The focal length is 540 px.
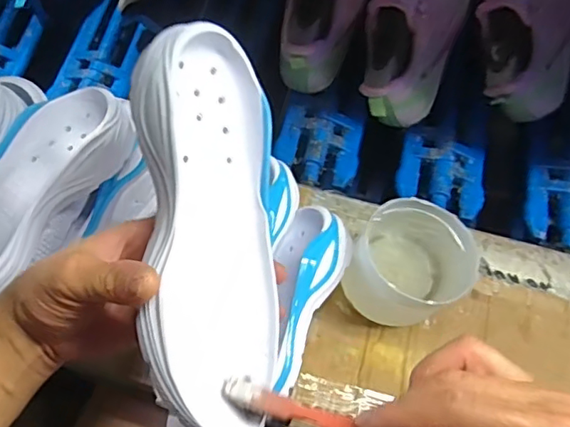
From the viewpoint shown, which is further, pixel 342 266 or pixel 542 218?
pixel 542 218

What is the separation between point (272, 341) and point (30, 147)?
25.0 centimetres

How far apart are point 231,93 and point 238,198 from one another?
2.62 inches

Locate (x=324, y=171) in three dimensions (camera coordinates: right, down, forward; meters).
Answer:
(0.042, -0.046, 0.625)

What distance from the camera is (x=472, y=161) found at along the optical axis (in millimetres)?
641

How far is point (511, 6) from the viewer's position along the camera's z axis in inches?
25.52

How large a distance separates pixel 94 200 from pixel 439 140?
40.1 centimetres

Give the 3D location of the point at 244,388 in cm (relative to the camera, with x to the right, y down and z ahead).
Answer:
(-2.3, 9.9, 30.0)

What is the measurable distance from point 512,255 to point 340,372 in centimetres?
21.4

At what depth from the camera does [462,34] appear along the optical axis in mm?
680

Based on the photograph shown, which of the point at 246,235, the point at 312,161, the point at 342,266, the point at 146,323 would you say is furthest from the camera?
the point at 312,161

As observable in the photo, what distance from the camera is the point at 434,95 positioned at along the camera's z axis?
0.647m

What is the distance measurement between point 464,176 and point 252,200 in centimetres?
36.8

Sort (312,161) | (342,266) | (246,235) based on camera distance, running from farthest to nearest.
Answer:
(312,161)
(342,266)
(246,235)

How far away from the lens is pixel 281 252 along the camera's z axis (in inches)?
19.53

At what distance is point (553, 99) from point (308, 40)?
0.291 metres

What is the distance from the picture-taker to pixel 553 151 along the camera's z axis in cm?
66.0

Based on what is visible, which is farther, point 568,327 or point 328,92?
point 328,92

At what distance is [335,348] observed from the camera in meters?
0.497

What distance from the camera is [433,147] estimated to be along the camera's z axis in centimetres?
64.6

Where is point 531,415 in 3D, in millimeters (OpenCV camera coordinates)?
(105, 88, 246)

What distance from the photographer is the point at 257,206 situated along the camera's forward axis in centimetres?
33.8
